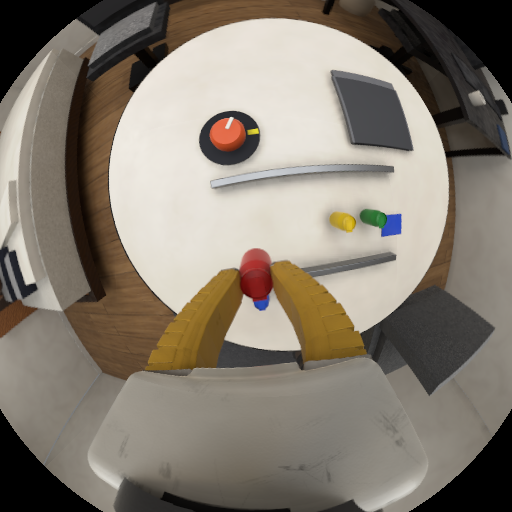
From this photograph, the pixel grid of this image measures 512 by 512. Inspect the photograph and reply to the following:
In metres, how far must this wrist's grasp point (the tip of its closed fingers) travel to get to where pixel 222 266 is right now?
0.251

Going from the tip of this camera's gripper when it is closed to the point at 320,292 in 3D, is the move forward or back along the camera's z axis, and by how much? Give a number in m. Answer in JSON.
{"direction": "back", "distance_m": 0.069}

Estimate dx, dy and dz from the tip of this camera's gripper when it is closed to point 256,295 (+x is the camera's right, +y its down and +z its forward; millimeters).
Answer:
(0, 14, -4)

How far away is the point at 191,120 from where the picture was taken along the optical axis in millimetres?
304

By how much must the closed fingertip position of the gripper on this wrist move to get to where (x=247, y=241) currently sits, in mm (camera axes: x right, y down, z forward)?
(-19, -54, 221)

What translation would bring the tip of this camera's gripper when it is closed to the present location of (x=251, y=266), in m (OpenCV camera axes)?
(-0.005, -0.013, -0.007)

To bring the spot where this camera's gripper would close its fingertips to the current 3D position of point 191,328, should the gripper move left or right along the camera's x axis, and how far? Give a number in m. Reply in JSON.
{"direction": "left", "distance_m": 0.034}

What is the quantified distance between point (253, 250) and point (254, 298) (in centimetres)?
6.0

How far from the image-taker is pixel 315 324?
7.4cm

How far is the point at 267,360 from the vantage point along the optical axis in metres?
1.439

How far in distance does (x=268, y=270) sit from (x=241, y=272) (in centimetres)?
2.5

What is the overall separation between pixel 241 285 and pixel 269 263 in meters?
0.035

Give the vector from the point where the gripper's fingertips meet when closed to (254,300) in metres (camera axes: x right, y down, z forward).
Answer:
(-0.002, 0.019, -0.003)

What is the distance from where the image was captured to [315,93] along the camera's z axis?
10.92 inches

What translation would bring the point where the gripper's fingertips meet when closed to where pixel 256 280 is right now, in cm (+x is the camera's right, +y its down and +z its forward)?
(0.0, -0.1, -0.9)

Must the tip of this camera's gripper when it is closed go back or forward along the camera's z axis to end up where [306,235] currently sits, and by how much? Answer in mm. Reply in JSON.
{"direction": "forward", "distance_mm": 214}

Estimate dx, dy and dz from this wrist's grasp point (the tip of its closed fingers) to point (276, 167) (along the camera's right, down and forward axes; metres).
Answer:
(0.042, -0.205, 0.172)

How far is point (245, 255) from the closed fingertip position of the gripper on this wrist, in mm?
40

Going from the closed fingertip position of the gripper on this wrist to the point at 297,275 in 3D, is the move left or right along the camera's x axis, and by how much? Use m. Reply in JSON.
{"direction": "right", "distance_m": 0.029}

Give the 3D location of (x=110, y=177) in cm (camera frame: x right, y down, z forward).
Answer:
(-39.0, -21.1, 33.8)
